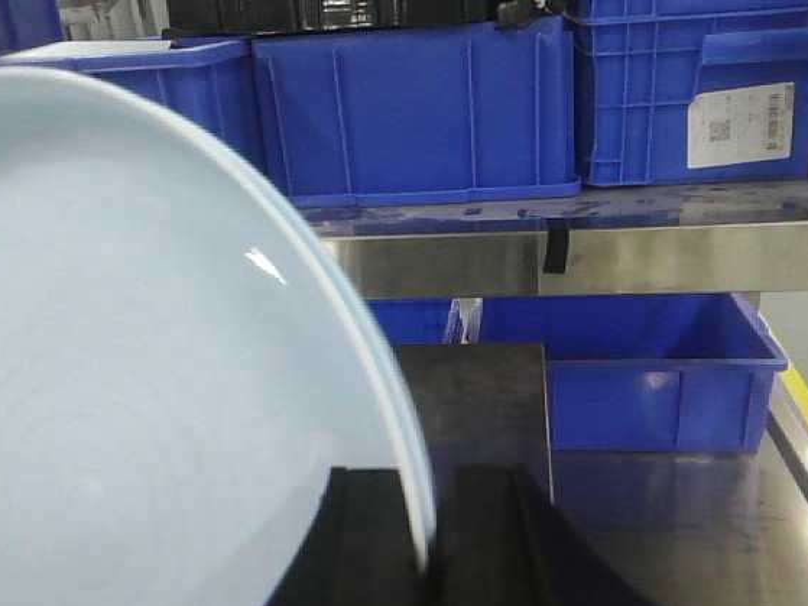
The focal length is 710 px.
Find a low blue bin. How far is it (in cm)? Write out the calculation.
Position in the image: (443, 114)
Edge pixels: (264, 127), (573, 105)
Size in the image = sqrt((573 - 264)**2 + (127 - 105)**2) = 310 px
Real size ~ 32.0 cm
Depth = focal length * real size / size in the image = 710 * 32.0 / 310 = 73.3 cm
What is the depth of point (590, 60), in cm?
70.8
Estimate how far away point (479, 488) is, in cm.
10.7
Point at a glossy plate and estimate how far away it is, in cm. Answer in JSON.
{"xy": [175, 362], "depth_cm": 16.7}
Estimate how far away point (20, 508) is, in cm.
18.1
